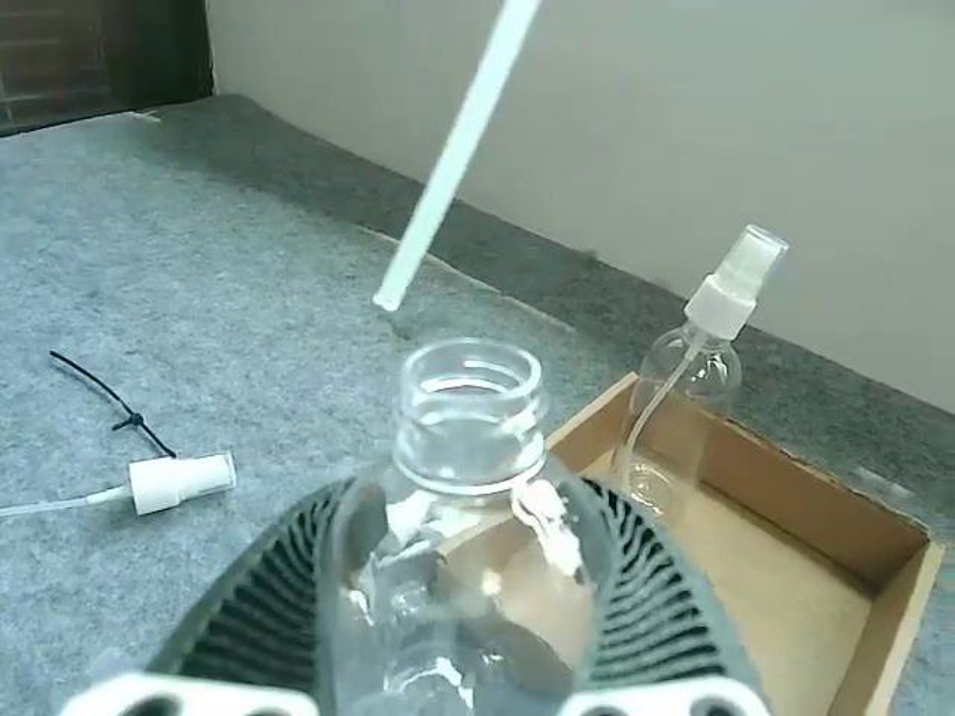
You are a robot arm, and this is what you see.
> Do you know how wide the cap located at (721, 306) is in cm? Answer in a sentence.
Width-wise, the cap located at (721, 306) comes in at 1.8 centimeters.
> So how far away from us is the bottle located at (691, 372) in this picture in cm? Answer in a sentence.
The estimated depth of the bottle located at (691, 372) from the camera is 28.0 centimeters.
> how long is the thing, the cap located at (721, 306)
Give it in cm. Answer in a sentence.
The physical length of the cap located at (721, 306) comes to roughly 4.3 centimeters.
